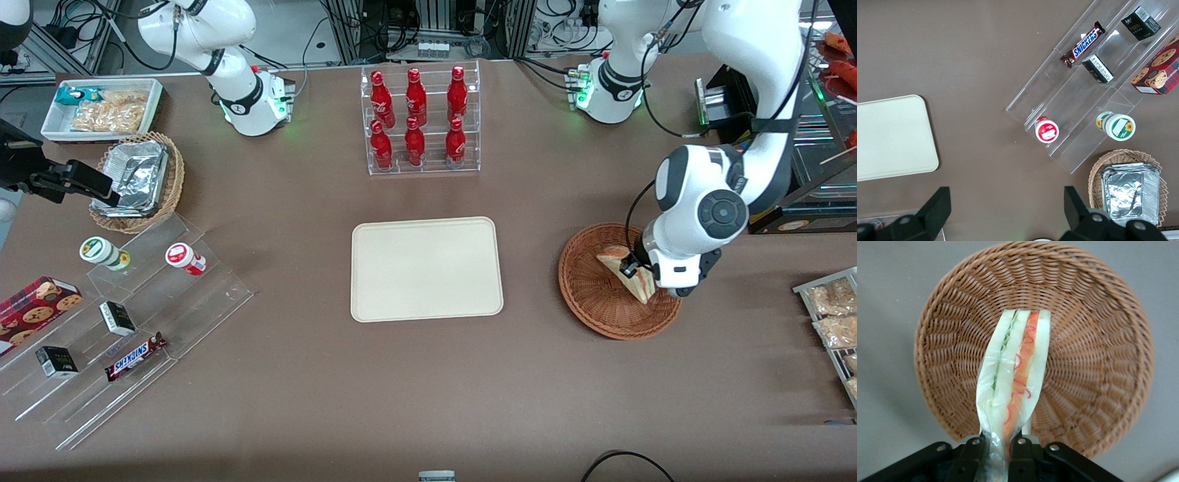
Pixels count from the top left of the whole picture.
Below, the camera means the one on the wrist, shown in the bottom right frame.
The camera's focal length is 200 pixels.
The distance from the camera to the basket at x=1098, y=361 is twenty-six centimetres.
Point x=887, y=345 lies at a distance from point x=1094, y=317 of about thirty-two centimetres.
Looking through the camera, point x=944, y=465 is about ten centimetres away.
Seen from the camera, point x=887, y=345 lies at a depth of thirty-two centimetres.
The camera's distance to point x=1036, y=355 comes out to fifteen centimetres.
